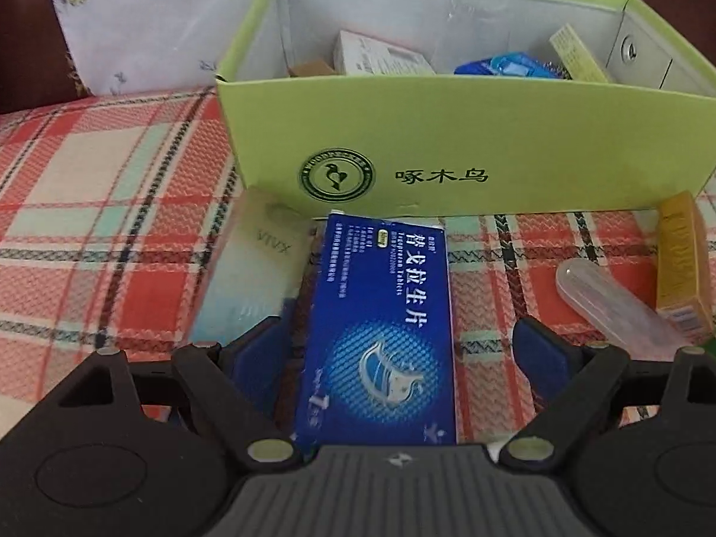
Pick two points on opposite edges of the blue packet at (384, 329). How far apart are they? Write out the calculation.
Real size ≈ 5.5 cm
Endpoints: (308, 332), (450, 327)
Size in the image = √((450 − 308)² + (332 − 327)²) = 142 px
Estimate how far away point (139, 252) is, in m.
0.210
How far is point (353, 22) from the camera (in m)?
0.300
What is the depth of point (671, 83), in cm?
25.7
